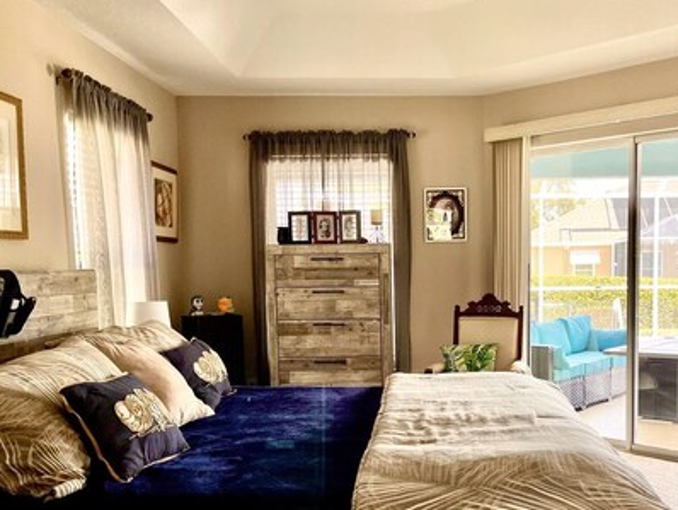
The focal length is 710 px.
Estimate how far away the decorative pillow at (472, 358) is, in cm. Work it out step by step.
Edges: (442, 358), (496, 356)
True size ~ 36.5 cm
Apparent size = sqrt((496 - 442)**2 + (358 - 356)**2) = 54 px
Depth = focal length * true size / apparent size = 710 * 36.5 / 54 = 479.9 cm
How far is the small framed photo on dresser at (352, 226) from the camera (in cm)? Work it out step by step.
Edges: (352, 209), (352, 243)
True size ~ 25.7 cm
Apparent size = 243 - 209 = 34 px
Depth = focal length * true size / apparent size = 710 * 25.7 / 34 = 536.7 cm
